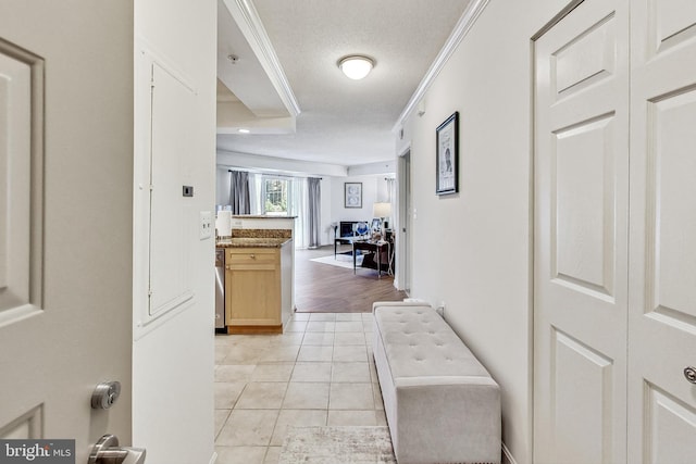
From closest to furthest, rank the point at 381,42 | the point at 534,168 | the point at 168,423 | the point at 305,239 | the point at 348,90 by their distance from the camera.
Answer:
the point at 168,423, the point at 534,168, the point at 381,42, the point at 348,90, the point at 305,239

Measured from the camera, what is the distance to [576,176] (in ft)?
3.91

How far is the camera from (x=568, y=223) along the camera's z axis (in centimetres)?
124

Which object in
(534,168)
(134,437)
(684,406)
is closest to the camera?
(684,406)

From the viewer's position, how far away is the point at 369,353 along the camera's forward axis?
297 centimetres

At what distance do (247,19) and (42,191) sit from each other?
85.1 inches

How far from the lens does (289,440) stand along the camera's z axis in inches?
71.7

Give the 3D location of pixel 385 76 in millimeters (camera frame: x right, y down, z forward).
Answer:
(363, -1506, 3248)

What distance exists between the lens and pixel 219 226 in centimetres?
372

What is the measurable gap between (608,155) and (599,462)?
3.23 feet

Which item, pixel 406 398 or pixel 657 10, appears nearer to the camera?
pixel 657 10

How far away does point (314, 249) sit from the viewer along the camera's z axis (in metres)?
10.4

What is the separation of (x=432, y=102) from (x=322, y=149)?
14.3 feet

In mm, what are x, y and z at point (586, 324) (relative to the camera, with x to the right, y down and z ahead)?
(812, 314, 1141)

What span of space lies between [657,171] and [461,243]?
1.46 m

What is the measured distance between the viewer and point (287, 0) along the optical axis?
2.04 metres

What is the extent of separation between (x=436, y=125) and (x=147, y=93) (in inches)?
97.4

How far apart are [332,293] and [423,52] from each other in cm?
349

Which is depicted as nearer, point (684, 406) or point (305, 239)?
point (684, 406)

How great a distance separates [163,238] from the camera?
1128mm

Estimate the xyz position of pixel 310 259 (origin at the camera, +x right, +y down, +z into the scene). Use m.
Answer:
(-0.95, 0.69, 8.48)

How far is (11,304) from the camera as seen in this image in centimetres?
38

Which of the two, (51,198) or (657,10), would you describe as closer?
(51,198)
